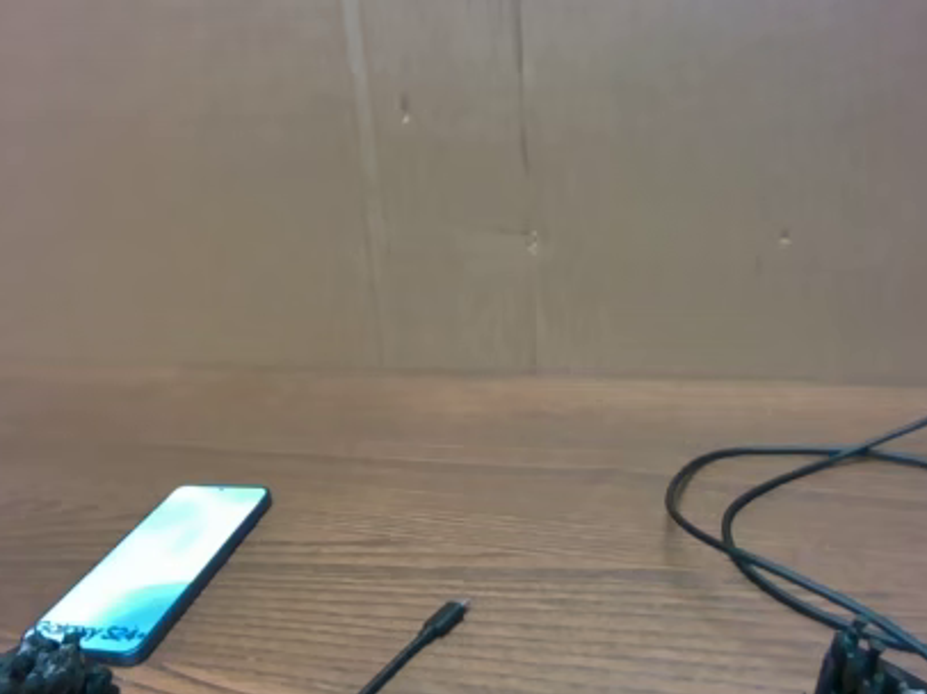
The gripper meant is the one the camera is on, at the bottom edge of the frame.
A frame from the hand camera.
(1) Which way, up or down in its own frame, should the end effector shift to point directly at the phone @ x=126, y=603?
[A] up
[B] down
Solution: [B]
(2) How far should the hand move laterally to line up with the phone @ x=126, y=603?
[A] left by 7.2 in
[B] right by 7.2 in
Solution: [A]
